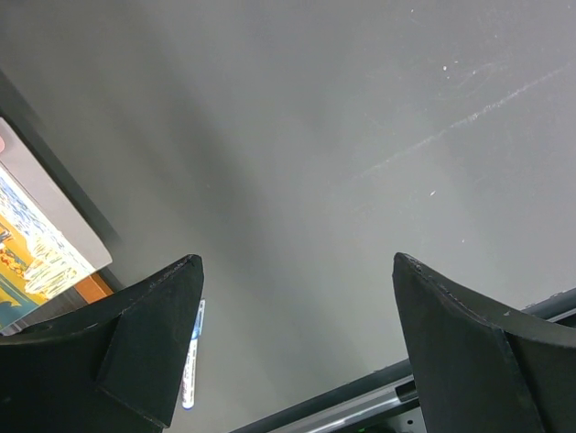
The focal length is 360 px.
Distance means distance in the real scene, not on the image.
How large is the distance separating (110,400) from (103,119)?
0.253m

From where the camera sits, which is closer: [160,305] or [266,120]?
[160,305]

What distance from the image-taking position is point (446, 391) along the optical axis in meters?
0.094

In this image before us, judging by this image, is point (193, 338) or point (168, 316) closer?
point (168, 316)

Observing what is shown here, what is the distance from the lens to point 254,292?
326mm

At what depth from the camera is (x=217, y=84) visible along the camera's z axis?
10.43 inches

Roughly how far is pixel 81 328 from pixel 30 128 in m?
0.278

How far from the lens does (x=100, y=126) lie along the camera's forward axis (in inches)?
11.01

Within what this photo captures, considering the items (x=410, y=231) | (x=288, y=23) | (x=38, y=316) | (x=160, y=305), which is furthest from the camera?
(x=38, y=316)

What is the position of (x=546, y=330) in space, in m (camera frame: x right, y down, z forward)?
(0.052, 0.023, 0.070)

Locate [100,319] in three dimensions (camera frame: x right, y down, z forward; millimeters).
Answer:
(-43, 24, 82)

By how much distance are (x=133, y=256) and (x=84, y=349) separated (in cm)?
26.8

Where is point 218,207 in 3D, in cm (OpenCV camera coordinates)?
(-5.8, -0.7, 29.9)

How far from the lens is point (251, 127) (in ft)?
0.901

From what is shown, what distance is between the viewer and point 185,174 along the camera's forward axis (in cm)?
29.0

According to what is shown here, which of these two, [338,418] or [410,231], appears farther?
[338,418]

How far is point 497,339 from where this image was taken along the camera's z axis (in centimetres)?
6.9

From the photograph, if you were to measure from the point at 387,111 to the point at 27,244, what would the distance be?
284 millimetres

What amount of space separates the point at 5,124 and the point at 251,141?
17.5 centimetres

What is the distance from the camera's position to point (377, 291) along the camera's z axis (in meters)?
0.320

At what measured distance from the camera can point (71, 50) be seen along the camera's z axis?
0.857 ft

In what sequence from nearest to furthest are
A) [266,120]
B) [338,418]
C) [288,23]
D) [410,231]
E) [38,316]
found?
1. [288,23]
2. [266,120]
3. [410,231]
4. [38,316]
5. [338,418]

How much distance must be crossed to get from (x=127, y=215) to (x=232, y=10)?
0.181 m
